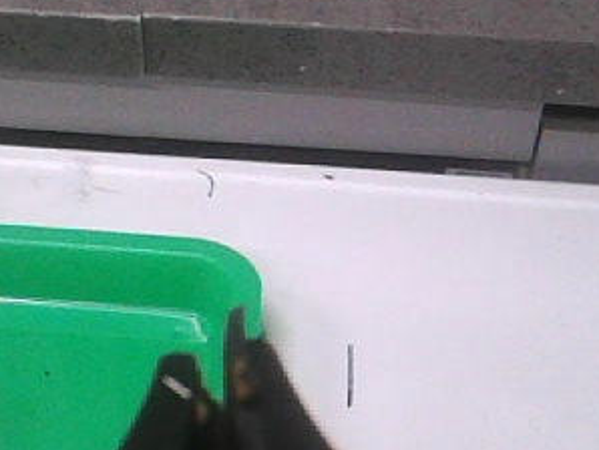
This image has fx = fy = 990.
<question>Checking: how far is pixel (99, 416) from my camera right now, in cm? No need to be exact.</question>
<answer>42 centimetres</answer>
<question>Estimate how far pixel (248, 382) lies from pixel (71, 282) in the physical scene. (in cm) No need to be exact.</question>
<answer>38 centimetres</answer>
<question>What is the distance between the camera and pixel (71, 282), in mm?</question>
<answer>472 millimetres</answer>
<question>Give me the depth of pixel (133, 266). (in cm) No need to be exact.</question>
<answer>47 centimetres</answer>
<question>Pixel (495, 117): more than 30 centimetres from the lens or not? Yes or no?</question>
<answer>yes</answer>
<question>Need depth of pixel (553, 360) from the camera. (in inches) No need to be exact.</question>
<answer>19 inches</answer>
